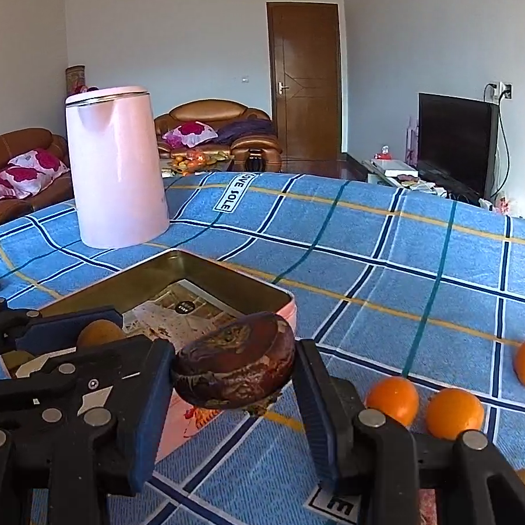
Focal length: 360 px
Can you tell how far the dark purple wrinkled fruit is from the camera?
0.098 meters
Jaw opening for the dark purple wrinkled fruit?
0.036 meters
